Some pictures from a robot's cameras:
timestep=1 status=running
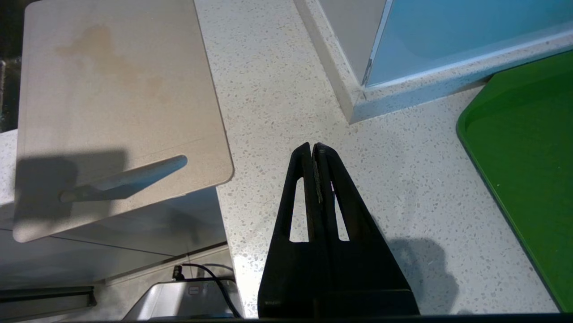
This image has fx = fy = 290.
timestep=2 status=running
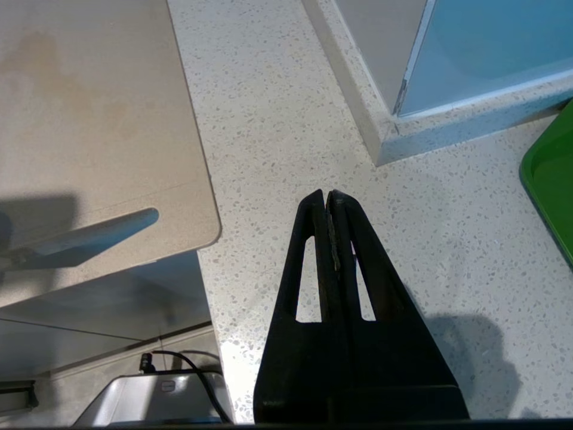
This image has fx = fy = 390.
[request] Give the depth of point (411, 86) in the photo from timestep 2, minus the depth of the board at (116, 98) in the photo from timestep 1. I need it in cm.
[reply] -9.9 cm
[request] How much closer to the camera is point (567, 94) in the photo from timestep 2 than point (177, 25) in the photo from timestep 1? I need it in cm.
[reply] 8.6 cm
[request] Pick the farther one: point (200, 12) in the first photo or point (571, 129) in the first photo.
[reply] Point (200, 12) in the first photo
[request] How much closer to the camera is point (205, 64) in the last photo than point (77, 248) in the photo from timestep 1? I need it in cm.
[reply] 19.1 cm
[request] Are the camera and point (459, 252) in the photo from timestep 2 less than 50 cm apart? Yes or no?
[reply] Yes
